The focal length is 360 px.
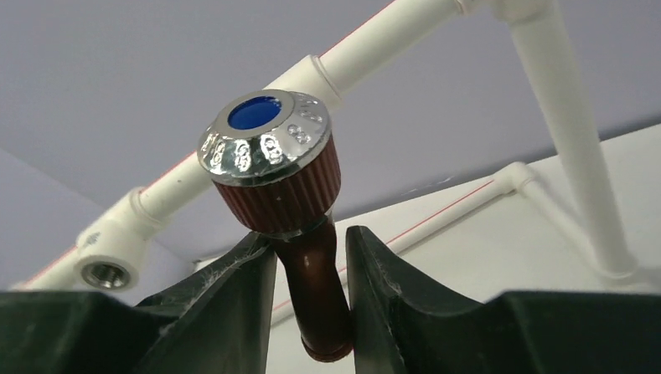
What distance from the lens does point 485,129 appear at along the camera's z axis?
0.52 m

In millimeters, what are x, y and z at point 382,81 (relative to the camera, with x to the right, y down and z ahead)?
(70, -143, 493)

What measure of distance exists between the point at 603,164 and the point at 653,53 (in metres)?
0.26

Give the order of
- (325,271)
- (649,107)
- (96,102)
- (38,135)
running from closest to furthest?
(325,271) → (649,107) → (96,102) → (38,135)

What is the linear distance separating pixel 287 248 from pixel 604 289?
425mm

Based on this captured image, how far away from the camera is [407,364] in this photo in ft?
0.20

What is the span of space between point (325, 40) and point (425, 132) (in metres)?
0.20

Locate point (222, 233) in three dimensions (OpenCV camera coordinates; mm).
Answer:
(-258, 112, 851)

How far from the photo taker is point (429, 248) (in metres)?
0.56

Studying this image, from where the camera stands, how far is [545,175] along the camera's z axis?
0.51m

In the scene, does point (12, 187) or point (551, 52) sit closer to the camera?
point (551, 52)

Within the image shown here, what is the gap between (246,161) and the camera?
0.09 meters

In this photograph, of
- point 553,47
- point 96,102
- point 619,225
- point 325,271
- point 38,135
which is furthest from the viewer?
point 38,135

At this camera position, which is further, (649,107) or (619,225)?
(649,107)

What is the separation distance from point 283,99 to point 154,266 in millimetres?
928

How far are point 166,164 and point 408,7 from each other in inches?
24.82

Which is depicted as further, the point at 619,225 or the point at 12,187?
the point at 12,187

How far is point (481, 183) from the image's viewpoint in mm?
558

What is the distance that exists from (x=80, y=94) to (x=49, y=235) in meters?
0.34

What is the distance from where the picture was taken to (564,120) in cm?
23.6

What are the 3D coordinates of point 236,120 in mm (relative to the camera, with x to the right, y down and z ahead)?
(-27, -19, 103)

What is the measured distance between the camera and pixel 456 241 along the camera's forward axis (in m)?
0.54

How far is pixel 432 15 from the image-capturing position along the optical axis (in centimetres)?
17.9
